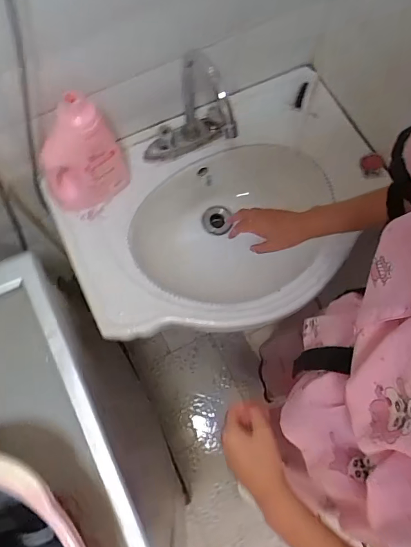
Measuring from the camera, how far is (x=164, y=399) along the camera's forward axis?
1454mm

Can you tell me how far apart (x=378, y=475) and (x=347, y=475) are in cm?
12.2

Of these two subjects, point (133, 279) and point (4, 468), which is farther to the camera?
point (133, 279)

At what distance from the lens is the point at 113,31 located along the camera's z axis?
569mm

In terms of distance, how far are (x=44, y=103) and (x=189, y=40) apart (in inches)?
9.80

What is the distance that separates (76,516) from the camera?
1.730 ft

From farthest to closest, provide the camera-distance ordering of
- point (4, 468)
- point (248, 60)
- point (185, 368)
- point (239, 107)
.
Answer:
point (185, 368) → point (239, 107) → point (248, 60) → point (4, 468)

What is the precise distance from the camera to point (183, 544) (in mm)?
1301

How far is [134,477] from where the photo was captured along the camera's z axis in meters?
1.35

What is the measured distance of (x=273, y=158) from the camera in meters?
0.86

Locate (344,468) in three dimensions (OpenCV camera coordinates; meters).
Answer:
(0.166, 0.231, 0.498)

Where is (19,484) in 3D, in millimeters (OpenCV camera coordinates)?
(-182, 207, 411)

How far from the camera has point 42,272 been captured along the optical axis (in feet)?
2.01

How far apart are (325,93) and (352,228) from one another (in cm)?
37.5

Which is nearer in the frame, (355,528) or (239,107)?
(355,528)

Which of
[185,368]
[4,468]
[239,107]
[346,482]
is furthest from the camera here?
[185,368]

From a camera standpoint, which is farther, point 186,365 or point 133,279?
point 186,365

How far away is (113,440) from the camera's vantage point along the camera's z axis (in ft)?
4.50

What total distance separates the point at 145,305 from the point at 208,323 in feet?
0.36

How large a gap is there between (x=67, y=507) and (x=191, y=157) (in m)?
0.61

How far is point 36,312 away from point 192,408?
984mm

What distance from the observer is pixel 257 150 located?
33.19 inches

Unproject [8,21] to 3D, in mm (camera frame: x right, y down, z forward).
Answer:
(-237, -303, 505)
